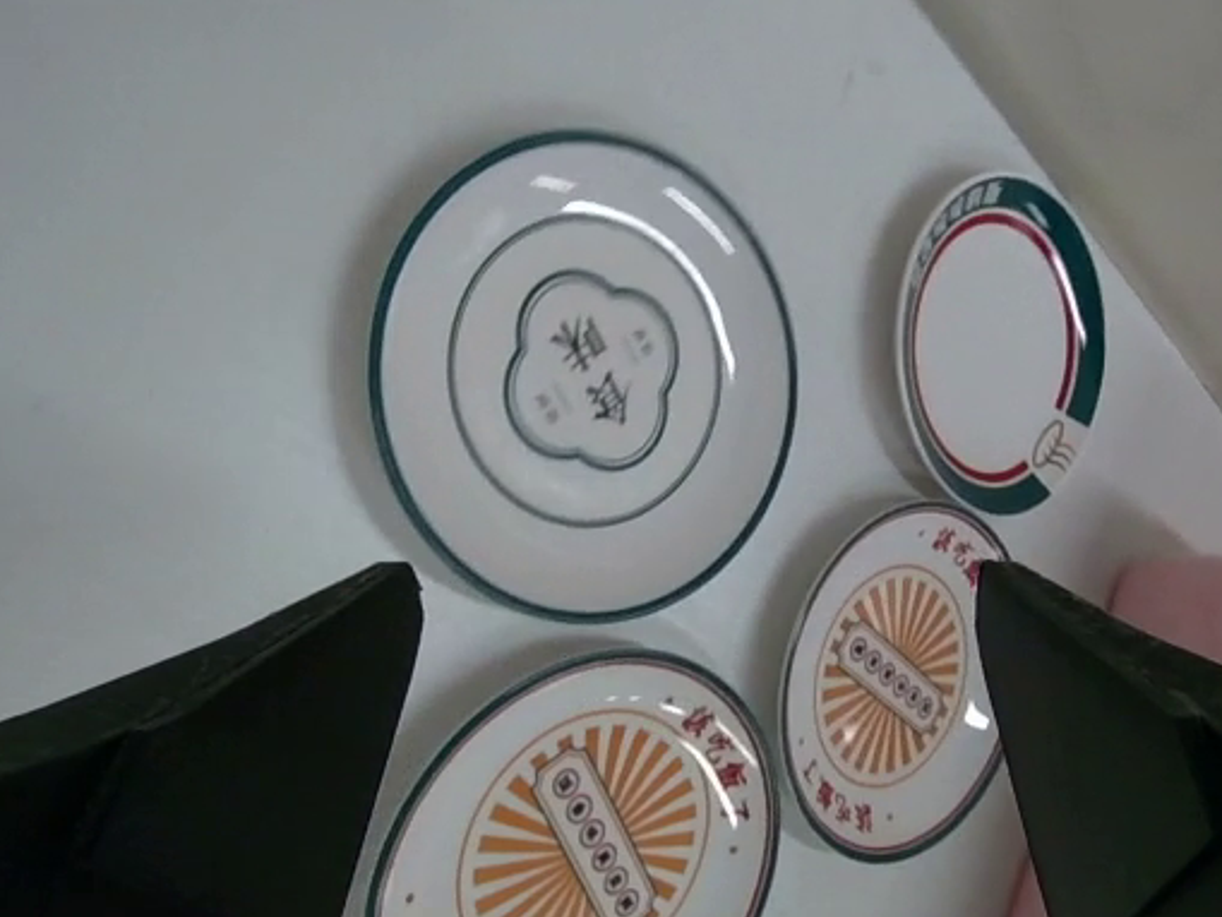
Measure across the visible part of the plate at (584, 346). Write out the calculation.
Physical size: about 18.1 cm
Opposite edges: (583, 133), (583, 620)
Size in pixels = 620 - 133 = 487 px
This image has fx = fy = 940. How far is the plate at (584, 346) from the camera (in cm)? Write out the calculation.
Depth = focal length * physical size / size in pixels = 940 * 18.1 / 487 = 34.9 cm
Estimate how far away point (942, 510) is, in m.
0.468
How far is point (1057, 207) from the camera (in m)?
0.513
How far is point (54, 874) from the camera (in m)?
0.070
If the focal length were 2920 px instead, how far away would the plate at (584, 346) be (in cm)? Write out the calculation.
Depth = focal length * physical size / size in pixels = 2920 * 18.1 / 487 = 108.5 cm
